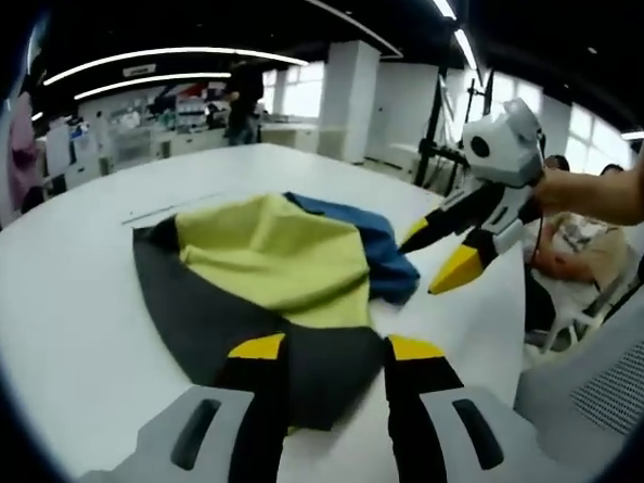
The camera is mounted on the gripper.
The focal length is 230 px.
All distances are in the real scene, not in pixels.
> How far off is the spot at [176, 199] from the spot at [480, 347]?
Just about 21.8 inches.
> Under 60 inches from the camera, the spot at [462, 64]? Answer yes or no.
no
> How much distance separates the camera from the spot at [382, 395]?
Around 5.4 inches.
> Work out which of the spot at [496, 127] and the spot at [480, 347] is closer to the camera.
The spot at [496, 127] is in front.
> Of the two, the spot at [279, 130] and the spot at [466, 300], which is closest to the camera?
It looks like the spot at [466, 300] is nearer.
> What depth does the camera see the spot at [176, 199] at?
16.1 inches or so.
